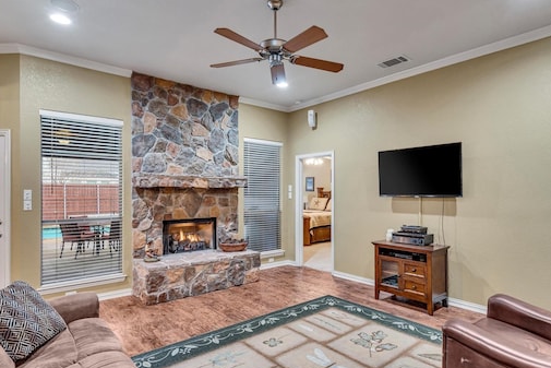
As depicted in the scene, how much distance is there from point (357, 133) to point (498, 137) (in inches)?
77.1

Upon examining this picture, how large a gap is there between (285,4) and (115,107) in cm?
281

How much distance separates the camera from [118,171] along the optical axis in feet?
15.1

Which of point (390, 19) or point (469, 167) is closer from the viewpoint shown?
point (390, 19)

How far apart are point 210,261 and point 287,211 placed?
2140 millimetres

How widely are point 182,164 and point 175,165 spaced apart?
0.40 feet

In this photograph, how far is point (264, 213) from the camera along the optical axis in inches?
241

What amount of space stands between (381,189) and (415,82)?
4.88ft

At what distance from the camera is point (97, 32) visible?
351cm

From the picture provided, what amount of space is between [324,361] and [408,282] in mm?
1714

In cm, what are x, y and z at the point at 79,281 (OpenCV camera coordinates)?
(-247, 123, 421)

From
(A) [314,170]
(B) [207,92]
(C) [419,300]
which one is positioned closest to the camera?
(C) [419,300]

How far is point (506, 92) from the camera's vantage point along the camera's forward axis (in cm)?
351

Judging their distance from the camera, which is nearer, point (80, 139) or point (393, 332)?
point (393, 332)

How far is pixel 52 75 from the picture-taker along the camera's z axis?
4.11 metres

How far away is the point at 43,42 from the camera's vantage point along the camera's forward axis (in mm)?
3771

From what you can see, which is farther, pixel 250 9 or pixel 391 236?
pixel 391 236

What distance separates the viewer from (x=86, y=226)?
14.2 feet

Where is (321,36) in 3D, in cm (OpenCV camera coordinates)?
(35, -110, 251)

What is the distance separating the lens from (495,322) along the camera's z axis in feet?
7.18

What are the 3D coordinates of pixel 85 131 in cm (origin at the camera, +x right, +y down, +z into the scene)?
(-244, -67, 437)

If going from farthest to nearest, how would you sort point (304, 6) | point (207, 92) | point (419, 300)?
point (207, 92)
point (419, 300)
point (304, 6)

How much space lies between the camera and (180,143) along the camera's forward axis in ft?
16.6
